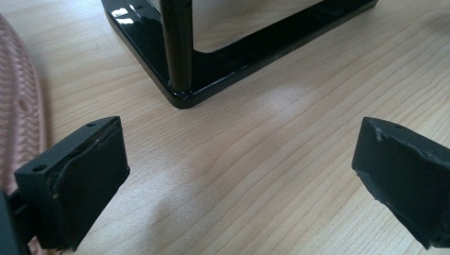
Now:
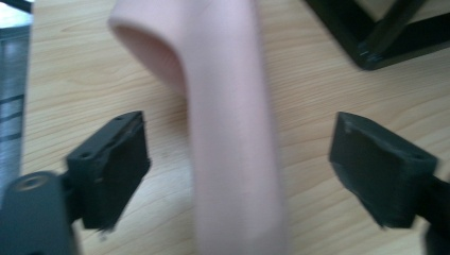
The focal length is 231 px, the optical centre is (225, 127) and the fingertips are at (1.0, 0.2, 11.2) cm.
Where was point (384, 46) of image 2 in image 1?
[187, 82]
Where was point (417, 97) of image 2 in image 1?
[240, 128]
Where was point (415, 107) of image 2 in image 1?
[238, 142]
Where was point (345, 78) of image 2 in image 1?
[160, 123]
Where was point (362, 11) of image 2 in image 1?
[163, 44]
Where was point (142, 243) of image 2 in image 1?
out of view
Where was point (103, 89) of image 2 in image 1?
out of view
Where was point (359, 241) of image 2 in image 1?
out of view
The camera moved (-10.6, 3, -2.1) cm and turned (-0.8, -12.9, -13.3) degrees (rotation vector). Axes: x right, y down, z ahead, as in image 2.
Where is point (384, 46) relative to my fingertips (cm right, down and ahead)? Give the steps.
Same point in image 1: (187, 82)
Lens distortion: small
Corrected for the turn = (187, 82) rotated by (0.8, 12.9, 13.3) degrees = (251, 77)
Shift in x = 251 - 384 = -133 px
Pixels from centre = 251 - 225 = 26 px
Depth = (focal length * move right - pixels from centre * move ahead) / shift = (231 * (-10.6) - 26 * (-2.1)) / (-133) = (-2448.6 - (-54.6)) / (-133) = -2394 / (-133) = 18.0 cm
Right of the camera: about 12.6 cm
Down from the camera: about -6.4 cm
Offset = (right, down, depth) - fingertips = (12.6, -6.4, 18.0) - (1.0, 0.2, 11.2) = (11.6, -6.6, 6.8) cm
Between the fingers? no
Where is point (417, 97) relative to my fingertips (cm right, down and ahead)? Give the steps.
Same point in image 1: (240, 128)
Lens distortion: small
Corrected for the turn = (240, 128) rotated by (0.8, 12.9, 13.3) degrees = (293, 135)
Shift in x = 293 - 417 = -124 px
Pixels from centre = 293 - 225 = 68 px
Depth = (focal length * move right - pixels from centre * move ahead) / shift = (231 * (-10.6) - 68 * (-2.1)) / (-124) = (-2448.6 - (-142.8)) / (-124) = -2305.8 / (-124) = 18.6 cm
Right of the camera: about 15.7 cm
Down from the camera: about -2.5 cm
Offset = (right, down, depth) - fingertips = (15.7, -2.5, 18.6) - (1.0, 0.2, 11.2) = (14.7, -2.7, 7.4) cm
Between the fingers? no
